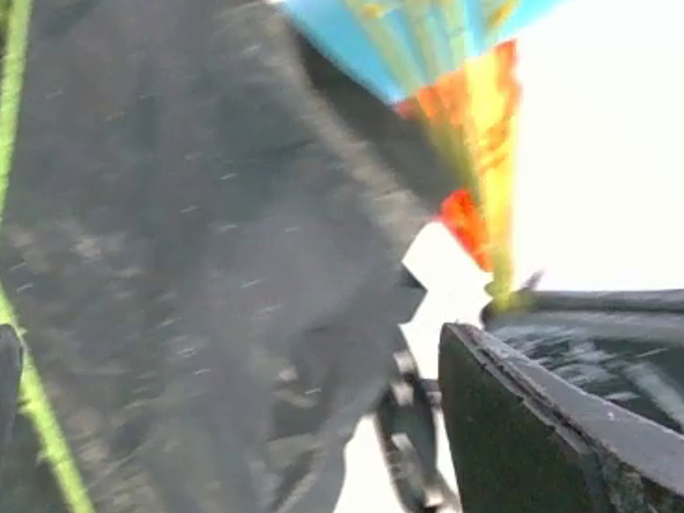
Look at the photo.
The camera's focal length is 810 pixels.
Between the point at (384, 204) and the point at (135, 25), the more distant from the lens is the point at (384, 204).
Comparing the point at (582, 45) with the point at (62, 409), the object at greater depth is the point at (582, 45).
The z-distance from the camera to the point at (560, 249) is 33.3 inches.
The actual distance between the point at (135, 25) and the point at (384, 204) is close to 7.9 inches.
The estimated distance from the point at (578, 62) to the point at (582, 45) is 0.7 inches.
